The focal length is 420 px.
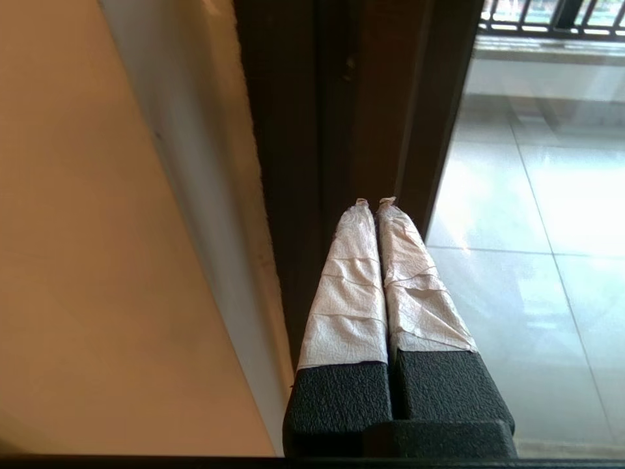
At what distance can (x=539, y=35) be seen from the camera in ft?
5.515

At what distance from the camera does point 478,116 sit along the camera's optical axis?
179.4 cm

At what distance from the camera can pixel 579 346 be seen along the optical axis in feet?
3.902

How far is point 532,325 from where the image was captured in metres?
1.231

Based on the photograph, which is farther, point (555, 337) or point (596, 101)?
point (596, 101)

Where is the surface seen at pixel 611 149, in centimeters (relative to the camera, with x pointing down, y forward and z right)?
(-34.7, 164.5, 122.0)

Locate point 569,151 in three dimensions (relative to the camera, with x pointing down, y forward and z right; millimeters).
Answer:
(-338, 1651, 1045)

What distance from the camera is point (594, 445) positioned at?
104.7cm

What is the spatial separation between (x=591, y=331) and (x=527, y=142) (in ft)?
2.709

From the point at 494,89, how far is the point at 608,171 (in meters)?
0.576

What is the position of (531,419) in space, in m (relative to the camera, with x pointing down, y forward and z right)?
(0.496, 1.086, 0.587)

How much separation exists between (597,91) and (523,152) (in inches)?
19.00

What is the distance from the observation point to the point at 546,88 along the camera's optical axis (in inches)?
69.81

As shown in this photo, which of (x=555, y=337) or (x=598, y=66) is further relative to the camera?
(x=598, y=66)

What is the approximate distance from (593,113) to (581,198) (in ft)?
1.762

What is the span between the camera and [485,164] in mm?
1632

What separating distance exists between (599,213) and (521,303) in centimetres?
52.1

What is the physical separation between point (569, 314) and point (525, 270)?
18.4 cm

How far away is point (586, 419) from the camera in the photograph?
3.548ft

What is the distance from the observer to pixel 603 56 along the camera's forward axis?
1651 millimetres
